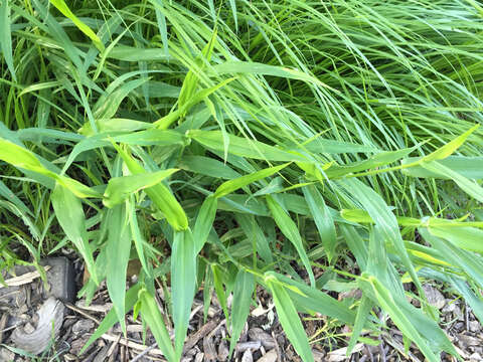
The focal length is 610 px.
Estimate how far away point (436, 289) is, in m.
0.911
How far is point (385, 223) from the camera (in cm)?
57.5
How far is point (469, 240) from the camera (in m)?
0.535
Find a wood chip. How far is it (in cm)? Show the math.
Location: (42, 328)
Opposite edges: (23, 349), (61, 303)
Size in pixels = sqrt((61 - 23)^2 + (349 - 303)^2) = 60 px
Physical size: about 7.4 cm
Depth = focal length * physical size / size in pixels = 610 * 7.4 / 60 = 75.2 cm
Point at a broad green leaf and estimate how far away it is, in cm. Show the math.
Location: (118, 258)
Opposite edges: (118, 205), (124, 333)
Size in pixels = sqrt((124 - 118)^2 + (333 - 205)^2) = 128 px
Physical size: about 11.8 cm
Depth = focal length * physical size / size in pixels = 610 * 11.8 / 128 = 56.2 cm
